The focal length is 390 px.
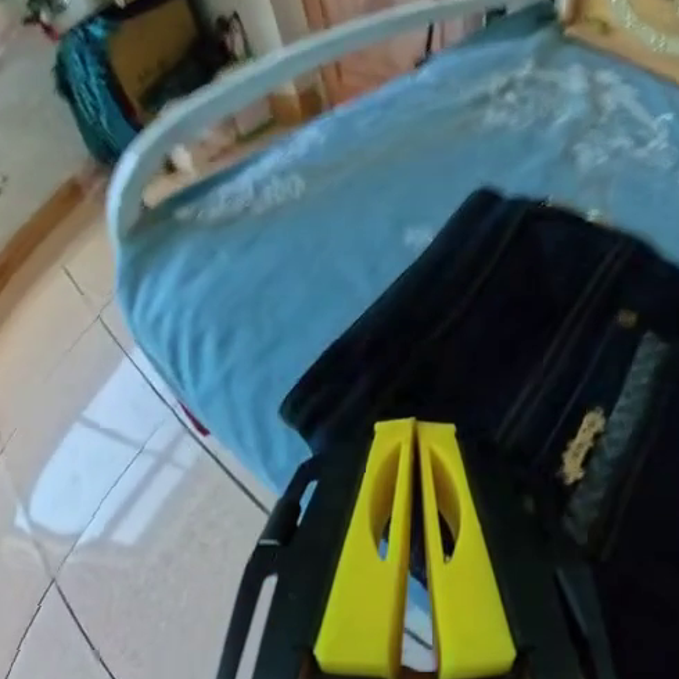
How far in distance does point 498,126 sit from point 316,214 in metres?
0.33

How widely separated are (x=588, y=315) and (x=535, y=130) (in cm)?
42.7

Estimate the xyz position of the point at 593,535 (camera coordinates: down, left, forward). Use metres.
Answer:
(0.118, -0.160, 0.188)

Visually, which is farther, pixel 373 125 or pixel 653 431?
pixel 373 125

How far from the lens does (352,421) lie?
0.748 ft

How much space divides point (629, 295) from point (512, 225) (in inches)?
4.59

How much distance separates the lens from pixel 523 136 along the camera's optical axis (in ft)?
1.73

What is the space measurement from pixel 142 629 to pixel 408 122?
60.26 inches

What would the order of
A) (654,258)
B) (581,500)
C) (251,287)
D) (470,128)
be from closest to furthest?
(581,500)
(654,258)
(251,287)
(470,128)

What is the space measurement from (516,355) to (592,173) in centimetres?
39.3

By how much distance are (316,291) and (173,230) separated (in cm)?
25.7

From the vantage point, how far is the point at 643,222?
39.1 centimetres

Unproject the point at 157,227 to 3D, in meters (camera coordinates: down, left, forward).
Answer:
(-0.162, 0.252, 0.519)

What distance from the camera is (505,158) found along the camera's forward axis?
0.49 metres

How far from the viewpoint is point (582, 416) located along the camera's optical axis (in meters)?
0.23

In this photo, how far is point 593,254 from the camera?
0.29 m

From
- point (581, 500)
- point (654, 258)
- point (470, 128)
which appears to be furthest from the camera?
point (470, 128)

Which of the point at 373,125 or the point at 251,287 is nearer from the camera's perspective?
the point at 251,287

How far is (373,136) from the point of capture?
576 millimetres

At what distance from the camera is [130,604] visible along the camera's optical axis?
103.4 centimetres

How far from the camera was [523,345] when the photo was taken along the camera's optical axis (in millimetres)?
257

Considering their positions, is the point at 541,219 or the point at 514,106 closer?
the point at 541,219

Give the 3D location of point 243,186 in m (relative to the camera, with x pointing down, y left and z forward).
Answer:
(-0.223, 0.141, 0.553)
